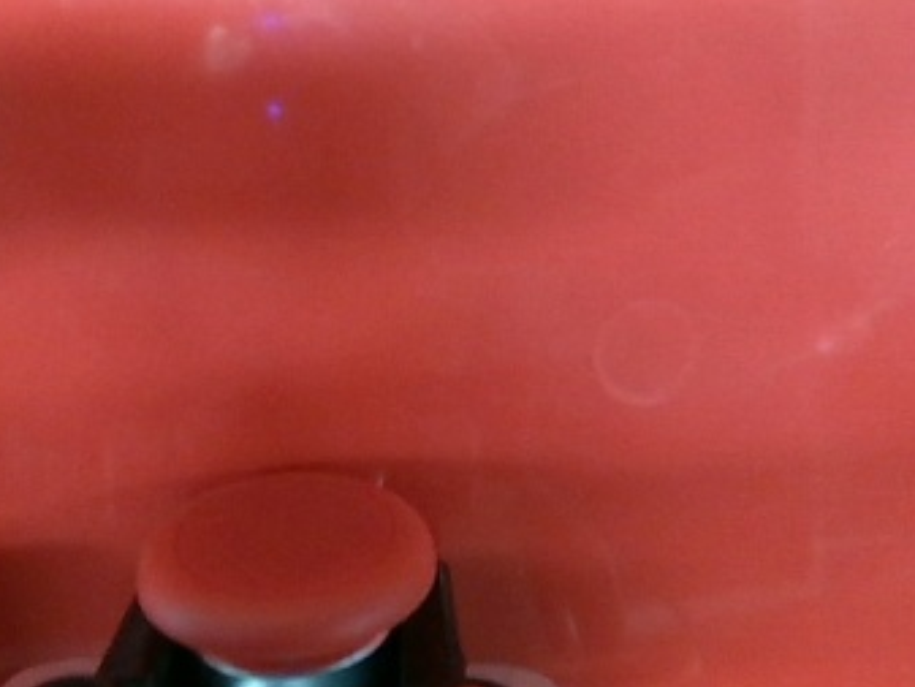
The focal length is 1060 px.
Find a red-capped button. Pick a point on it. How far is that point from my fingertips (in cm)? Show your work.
Where the fingertips would meet: at (295, 621), depth ≈ 16.4 cm
Red-capped button: at (283, 571), depth ≈ 12.9 cm
Ahead = object depth - fingertip depth = 12.9 - 16.4 = -3.5 cm
Right of the fingertips ≈ 0.1 cm
Down from the fingertips ≈ -1.9 cm
Distance = √(ahead² + right² + down²) = √((-3.5)² + 0.1² + (-1.9)²) = 4.0 cm
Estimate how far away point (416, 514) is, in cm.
14.1
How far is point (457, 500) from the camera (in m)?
0.15
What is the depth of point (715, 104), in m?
0.14
